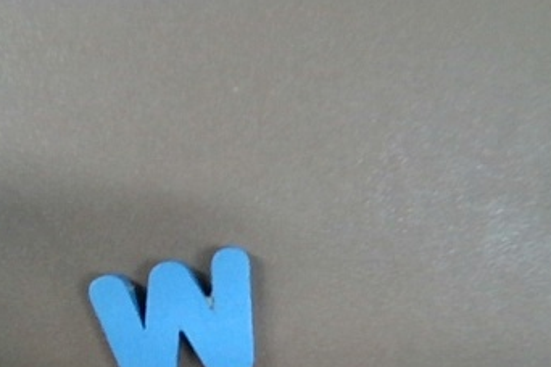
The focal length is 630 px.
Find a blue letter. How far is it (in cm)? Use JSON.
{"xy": [216, 322], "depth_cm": 14.7}
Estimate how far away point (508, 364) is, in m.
0.155
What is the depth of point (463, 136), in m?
0.153
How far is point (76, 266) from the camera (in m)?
0.154
